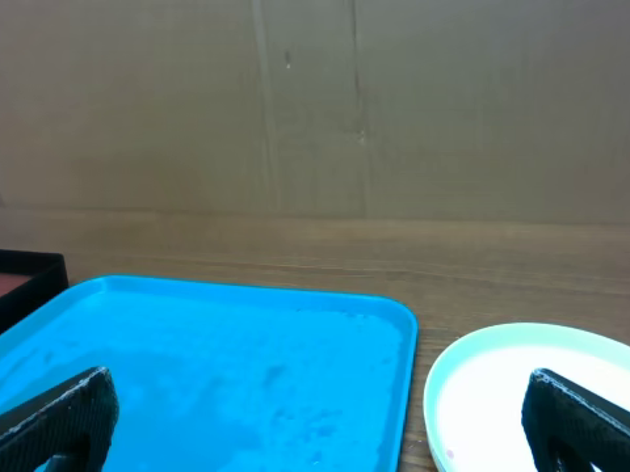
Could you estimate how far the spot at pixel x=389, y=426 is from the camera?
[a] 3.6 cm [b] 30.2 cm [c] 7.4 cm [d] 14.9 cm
b
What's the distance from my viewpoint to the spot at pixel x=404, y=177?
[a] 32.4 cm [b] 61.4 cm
b
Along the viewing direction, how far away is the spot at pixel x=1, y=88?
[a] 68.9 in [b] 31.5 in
b
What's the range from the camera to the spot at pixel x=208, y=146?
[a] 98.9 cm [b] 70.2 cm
b
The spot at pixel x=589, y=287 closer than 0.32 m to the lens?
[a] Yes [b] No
b
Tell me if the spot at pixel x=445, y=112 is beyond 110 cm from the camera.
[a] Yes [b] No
b
